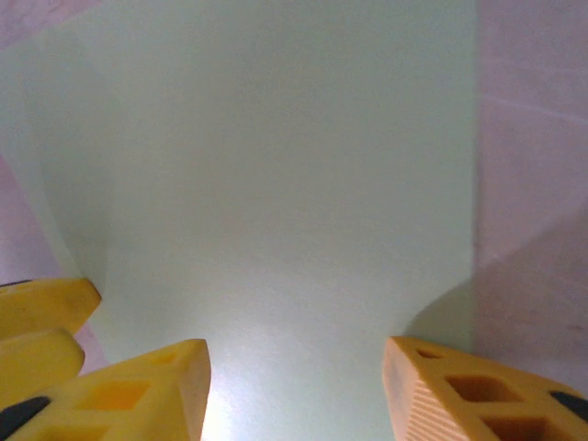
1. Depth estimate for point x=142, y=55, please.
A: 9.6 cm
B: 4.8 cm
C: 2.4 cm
A
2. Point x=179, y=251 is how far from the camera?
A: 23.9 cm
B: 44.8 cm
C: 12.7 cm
C
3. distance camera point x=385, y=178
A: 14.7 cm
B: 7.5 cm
B
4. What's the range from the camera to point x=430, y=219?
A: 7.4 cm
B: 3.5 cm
A
